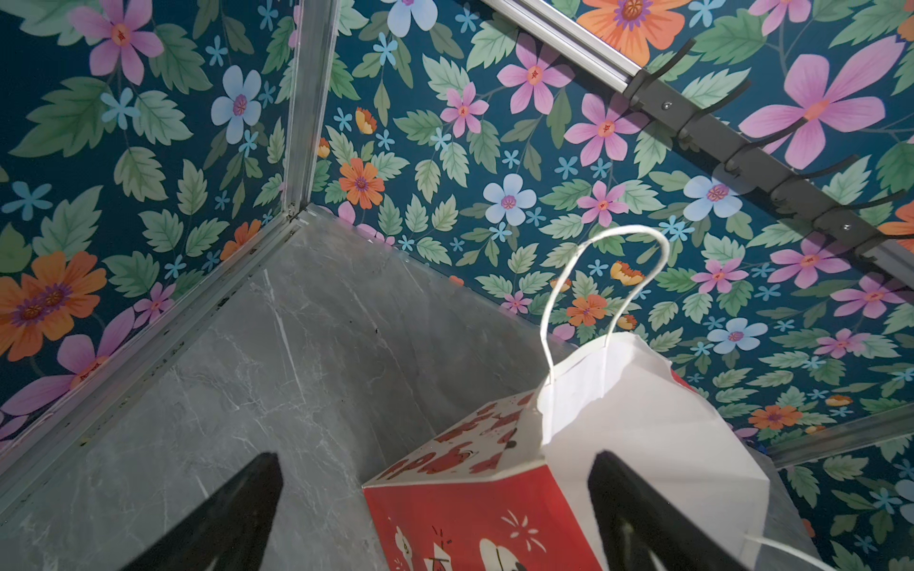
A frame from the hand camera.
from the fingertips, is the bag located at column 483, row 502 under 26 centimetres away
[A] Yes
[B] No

A

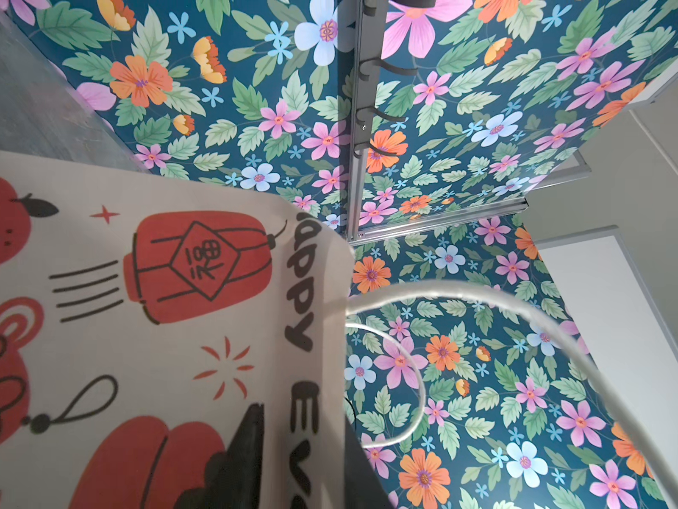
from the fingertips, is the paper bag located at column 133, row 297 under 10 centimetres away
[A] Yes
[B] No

A

